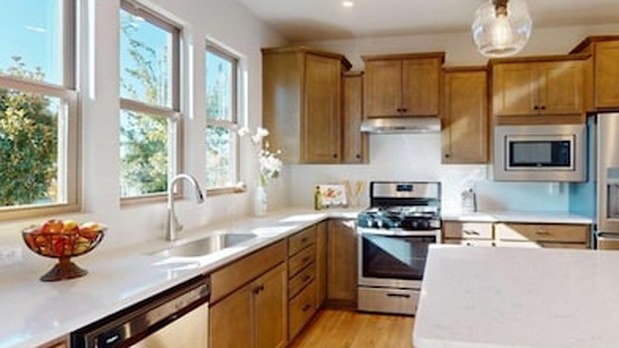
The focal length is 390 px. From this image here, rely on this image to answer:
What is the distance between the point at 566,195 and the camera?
348cm

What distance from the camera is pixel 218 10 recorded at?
319cm

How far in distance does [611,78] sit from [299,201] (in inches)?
130

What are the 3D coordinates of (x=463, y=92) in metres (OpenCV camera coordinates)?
(1.52, -0.80, 3.59)

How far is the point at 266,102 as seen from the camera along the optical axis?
3990 mm

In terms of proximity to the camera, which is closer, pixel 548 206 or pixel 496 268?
pixel 496 268

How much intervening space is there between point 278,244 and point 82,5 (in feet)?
5.55

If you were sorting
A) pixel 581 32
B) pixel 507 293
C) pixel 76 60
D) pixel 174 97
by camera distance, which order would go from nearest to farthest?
pixel 507 293
pixel 76 60
pixel 174 97
pixel 581 32

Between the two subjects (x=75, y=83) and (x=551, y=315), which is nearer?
(x=551, y=315)

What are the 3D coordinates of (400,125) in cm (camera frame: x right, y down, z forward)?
(90, -47, 367)

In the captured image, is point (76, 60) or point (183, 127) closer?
point (76, 60)

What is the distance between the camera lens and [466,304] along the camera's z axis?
1.13 meters

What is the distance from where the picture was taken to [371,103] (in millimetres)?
3829

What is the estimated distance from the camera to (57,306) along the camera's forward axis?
1.43m

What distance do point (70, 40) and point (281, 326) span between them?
6.73ft

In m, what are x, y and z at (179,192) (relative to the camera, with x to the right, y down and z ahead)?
(-0.85, 0.12, 2.86)

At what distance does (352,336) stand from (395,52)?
284 centimetres

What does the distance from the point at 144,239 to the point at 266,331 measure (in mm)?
905

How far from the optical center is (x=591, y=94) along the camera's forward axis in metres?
3.03

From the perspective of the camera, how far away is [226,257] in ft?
6.80

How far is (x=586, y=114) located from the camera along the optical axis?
311 cm

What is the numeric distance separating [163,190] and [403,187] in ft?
7.64

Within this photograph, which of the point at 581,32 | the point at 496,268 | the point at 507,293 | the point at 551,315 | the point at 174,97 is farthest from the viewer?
the point at 581,32
